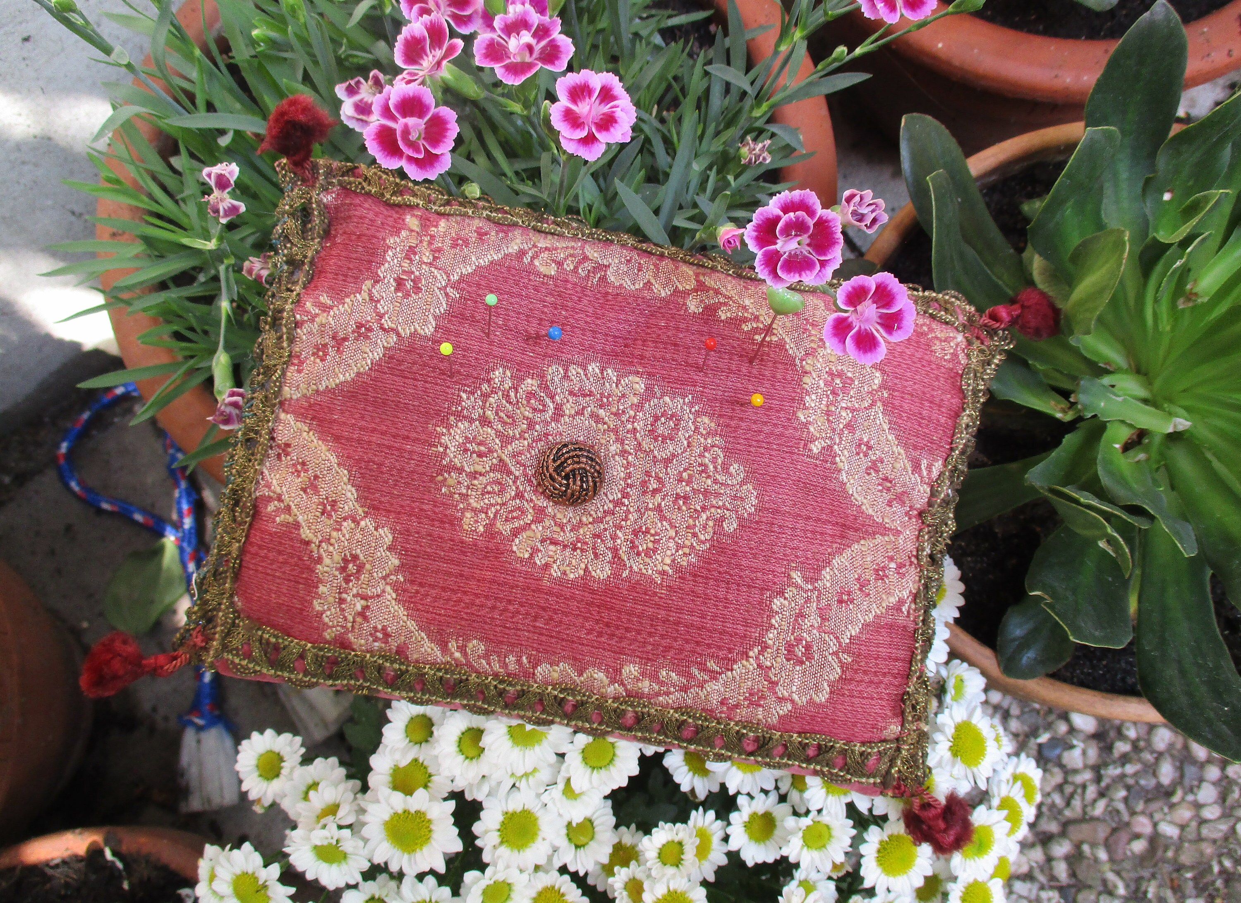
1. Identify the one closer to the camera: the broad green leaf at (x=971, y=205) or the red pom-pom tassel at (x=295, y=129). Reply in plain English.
Closer: the red pom-pom tassel
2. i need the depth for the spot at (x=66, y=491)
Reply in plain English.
Looks like 484 mm.
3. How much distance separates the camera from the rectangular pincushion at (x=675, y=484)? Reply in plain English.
Somewhere near 274 mm.
